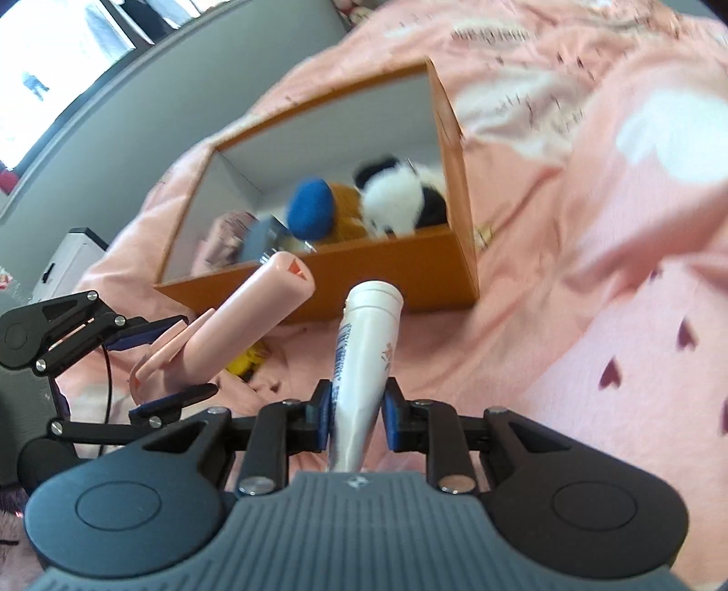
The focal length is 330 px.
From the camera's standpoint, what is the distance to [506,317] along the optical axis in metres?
0.243

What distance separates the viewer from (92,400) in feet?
0.828

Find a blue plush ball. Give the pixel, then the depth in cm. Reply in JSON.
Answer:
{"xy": [312, 207], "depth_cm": 23.7}

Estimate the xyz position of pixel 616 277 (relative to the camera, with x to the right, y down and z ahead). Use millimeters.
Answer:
(153, -17, 156)

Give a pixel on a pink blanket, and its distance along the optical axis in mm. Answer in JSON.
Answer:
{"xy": [591, 227], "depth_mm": 178}

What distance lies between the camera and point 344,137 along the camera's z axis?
1.225 ft

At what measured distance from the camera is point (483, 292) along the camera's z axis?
26.4 cm

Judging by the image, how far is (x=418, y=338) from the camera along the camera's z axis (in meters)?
0.275

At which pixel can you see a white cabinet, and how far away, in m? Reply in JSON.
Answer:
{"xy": [68, 263], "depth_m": 0.636}

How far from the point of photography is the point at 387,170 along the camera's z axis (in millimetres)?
229

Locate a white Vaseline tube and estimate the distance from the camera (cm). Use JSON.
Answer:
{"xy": [368, 336], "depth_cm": 12.9}

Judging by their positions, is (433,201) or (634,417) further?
(433,201)

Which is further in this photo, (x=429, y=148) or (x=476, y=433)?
(x=429, y=148)

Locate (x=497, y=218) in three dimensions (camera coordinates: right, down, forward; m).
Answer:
(0.131, -0.082, 0.292)

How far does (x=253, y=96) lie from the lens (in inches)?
58.89

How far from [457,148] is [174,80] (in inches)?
60.78

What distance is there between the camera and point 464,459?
0.214ft

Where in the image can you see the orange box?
(455, 181)

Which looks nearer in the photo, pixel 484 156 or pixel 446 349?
pixel 446 349

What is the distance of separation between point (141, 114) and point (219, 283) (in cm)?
141.8

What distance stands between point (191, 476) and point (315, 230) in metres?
0.203

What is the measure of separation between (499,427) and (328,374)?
0.213m

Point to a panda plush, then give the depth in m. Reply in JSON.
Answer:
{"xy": [401, 195], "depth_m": 0.213}
